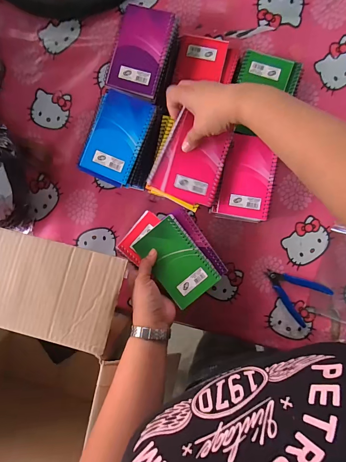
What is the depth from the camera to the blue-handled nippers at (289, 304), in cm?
54.0
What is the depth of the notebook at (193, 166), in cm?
45.2
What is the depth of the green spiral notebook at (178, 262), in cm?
46.7
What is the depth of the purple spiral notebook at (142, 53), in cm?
47.5
